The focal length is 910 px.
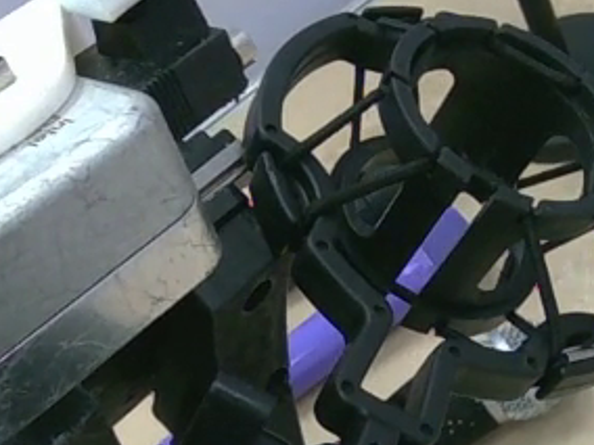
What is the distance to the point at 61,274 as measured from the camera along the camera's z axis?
3.97 inches

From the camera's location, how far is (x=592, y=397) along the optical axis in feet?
1.499

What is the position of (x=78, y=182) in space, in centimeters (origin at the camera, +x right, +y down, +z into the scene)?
(-2.4, -0.4, 9.9)

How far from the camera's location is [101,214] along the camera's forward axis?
0.335ft

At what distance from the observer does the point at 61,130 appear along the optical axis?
10.2 cm

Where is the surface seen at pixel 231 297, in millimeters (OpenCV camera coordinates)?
(-12, 14, 162)

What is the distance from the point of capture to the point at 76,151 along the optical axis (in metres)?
0.099

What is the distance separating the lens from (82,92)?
0.106 meters

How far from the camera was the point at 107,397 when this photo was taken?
16.1 centimetres

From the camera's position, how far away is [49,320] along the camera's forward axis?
0.101 meters

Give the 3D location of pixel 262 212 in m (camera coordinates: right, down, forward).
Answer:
(-0.006, -0.002, 0.169)

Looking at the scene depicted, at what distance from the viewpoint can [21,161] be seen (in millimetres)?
99
